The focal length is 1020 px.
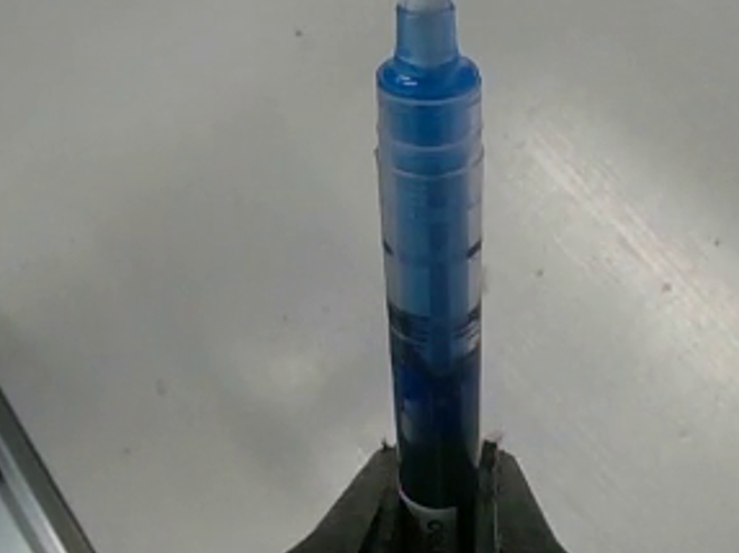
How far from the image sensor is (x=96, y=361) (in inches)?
23.72

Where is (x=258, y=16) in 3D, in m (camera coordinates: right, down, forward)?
(-0.064, -0.153, 0.622)

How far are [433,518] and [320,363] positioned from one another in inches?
16.52

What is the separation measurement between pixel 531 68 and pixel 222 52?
0.20 meters

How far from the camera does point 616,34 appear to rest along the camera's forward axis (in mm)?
520

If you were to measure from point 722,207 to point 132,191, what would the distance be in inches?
13.59

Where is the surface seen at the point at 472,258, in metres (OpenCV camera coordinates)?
(0.010, -0.002, 0.099)

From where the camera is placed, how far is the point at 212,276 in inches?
22.98

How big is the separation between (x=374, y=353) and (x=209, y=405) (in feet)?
0.33

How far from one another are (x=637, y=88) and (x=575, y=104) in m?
0.03

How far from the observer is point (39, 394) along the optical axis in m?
0.61

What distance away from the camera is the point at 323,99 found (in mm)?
586

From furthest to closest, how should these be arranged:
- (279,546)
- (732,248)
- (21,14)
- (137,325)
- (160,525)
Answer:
(21,14), (137,325), (160,525), (279,546), (732,248)

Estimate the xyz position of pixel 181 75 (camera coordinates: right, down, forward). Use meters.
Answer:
(-0.112, -0.120, 0.635)

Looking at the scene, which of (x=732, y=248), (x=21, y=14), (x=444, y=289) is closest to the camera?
(x=444, y=289)

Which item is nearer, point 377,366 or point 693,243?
point 693,243

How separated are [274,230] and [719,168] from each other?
0.796ft

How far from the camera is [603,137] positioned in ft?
1.66

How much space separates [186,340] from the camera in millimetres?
579

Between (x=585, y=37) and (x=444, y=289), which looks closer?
(x=444, y=289)

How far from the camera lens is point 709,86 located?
490mm

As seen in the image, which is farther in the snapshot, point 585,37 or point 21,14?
point 21,14

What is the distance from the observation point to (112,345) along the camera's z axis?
0.60 metres
